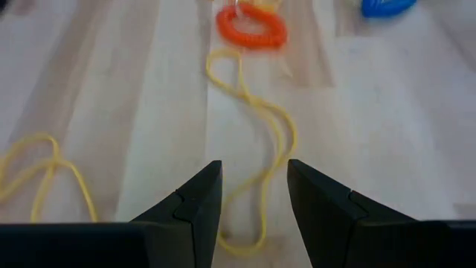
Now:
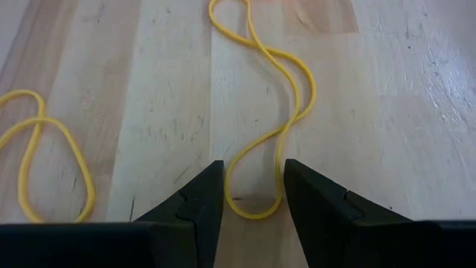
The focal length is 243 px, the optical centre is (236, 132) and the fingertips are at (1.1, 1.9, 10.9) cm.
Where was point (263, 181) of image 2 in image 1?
[249, 221]
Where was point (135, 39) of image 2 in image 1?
[142, 90]
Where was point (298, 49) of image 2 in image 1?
[282, 100]
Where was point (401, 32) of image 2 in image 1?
[371, 89]
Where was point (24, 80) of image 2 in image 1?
[42, 126]
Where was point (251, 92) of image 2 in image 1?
[240, 139]
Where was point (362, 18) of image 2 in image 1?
[338, 75]
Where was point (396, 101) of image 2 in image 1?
[369, 148]
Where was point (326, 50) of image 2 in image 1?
[306, 102]
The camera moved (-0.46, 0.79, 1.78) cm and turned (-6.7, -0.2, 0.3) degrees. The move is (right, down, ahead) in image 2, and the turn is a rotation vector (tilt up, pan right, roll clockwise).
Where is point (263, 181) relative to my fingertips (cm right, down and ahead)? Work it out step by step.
Match in image 1: (249, 221)
Lens distortion: small
With the camera's turn undone = (249, 221) rotated by (6.7, 0.2, -0.3) degrees = (250, 190)
Shift in x = 250 - 263 = -13 px
Pixels from centre = 250 - 236 = 14 px
Depth = (focal length * move right - pixels from centre * move ahead) / shift = (243 * (-0.46) - 14 * 1.78) / (-13) = (-111.78 - 24.92) / (-13) = -136.7 / (-13) = 10.5 cm
Right of the camera = (x - centre x) * depth / focal length = (263 - 236) * 10.5 / 243 = 1.2 cm
Down from the camera = (y - centre y) * depth / focal length = (181 - 132) * 10.5 / 243 = 2.1 cm
Offset = (right, down, depth) - fingertips = (1.2, 2.1, 10.5) - (1.1, 1.9, 10.9) = (0.1, 0.2, -0.4) cm
If I closed now, would that point be between the fingertips? yes
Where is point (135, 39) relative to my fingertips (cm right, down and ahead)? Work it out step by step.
Match in image 1: (142, 90)
Lens distortion: small
With the camera's turn undone = (142, 90) rotated by (6.7, 0.2, -0.3) degrees = (140, 61)
Shift in y = 61 - 39 = 22 px
Pixels from centre = 61 - 132 = -71 px
Depth = (focal length * move down - pixels from centre * move ahead) / shift = (243 * 0.79 - (-71) * 1.78) / 22 = (191.97 - (-126.38)) / 22 = 318.35 / 22 = 14.5 cm
Right of the camera = (x - centre x) * depth / focal length = (135 - 236) * 14.5 / 243 = -6.0 cm
Down from the camera = (y - centre y) * depth / focal length = (39 - 132) * 14.5 / 243 = -5.5 cm
Offset = (right, down, depth) - fingertips = (-6.0, -5.5, 14.5) - (1.1, 1.9, 10.9) = (-7.1, -7.4, 3.6) cm
If I closed now, would that point be between the fingertips? no
